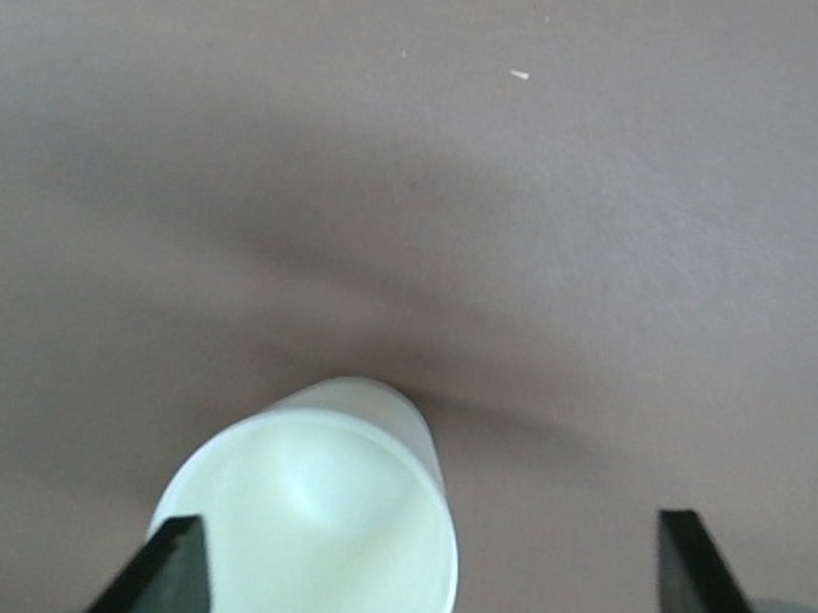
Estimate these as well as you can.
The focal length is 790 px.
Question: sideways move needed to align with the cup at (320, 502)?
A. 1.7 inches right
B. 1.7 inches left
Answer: B

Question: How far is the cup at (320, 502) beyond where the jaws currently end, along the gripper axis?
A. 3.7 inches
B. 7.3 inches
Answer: A

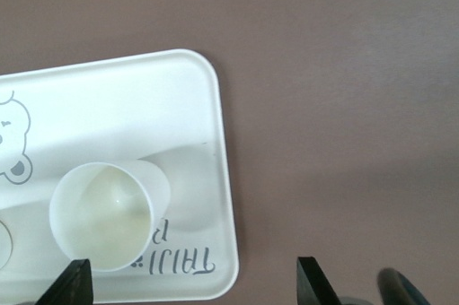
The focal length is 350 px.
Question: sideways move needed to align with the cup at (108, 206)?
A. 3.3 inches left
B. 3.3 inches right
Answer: A

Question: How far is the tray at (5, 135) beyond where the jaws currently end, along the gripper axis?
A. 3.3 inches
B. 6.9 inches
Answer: B

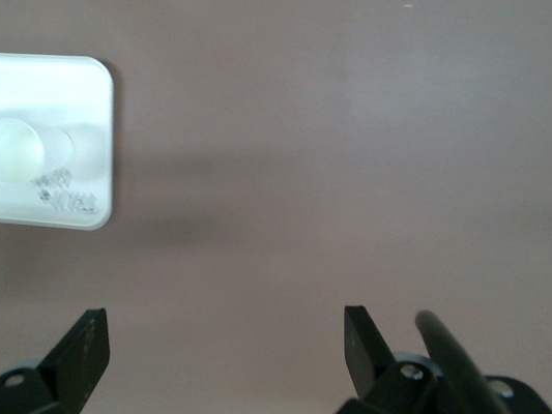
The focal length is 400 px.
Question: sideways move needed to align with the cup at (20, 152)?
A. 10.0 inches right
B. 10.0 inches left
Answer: B

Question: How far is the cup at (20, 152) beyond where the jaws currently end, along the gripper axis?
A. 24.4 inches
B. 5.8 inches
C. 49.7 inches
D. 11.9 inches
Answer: D

